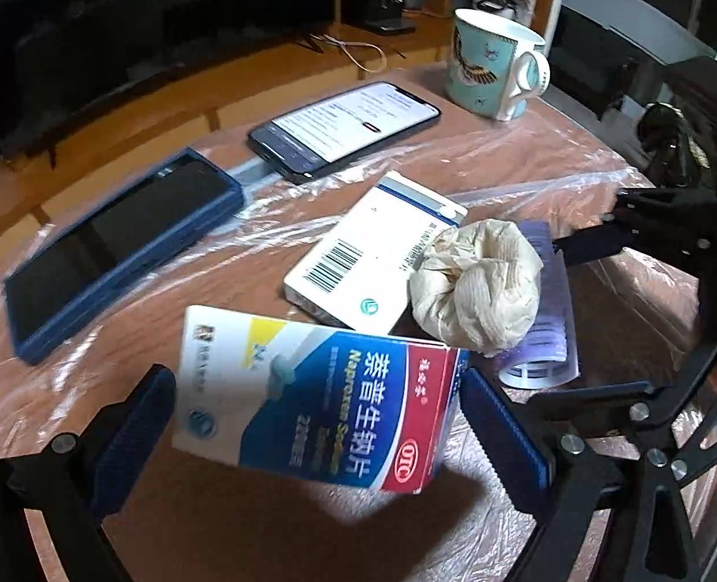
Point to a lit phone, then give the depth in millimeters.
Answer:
(348, 123), 237 millimeters

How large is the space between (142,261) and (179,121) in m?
0.89

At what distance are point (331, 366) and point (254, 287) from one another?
0.09 metres

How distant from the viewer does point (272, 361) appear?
0.314ft

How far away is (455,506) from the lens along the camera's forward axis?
0.406 ft

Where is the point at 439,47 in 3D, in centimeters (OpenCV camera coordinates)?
(39.4, -106.7, 128.1)

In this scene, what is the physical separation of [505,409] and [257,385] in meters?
0.07

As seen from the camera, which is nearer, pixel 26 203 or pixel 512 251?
pixel 512 251

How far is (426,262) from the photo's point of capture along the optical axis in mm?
141

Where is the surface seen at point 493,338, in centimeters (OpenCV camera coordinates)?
(4.7, 1.7, 11.7)

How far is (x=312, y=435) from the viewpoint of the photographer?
93mm

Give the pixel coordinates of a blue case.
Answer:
(117, 250)

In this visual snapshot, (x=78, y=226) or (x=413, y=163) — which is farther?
(x=413, y=163)

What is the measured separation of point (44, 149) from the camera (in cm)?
70.2

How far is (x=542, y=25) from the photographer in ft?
5.12

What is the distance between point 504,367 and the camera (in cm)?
13.4

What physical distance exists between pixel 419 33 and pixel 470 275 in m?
1.63

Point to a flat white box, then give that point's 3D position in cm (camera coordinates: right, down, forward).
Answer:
(366, 250), at (0.4, -1.9, 16.7)

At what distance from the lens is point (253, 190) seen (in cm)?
20.2

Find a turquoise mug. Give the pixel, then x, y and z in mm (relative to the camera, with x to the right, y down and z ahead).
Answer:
(490,62), at (115, -184, 233)

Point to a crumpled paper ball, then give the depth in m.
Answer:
(475,291), 0.119 m

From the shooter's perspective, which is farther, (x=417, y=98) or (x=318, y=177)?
(x=417, y=98)

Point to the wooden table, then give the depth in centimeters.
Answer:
(262, 549), 10.8 centimeters
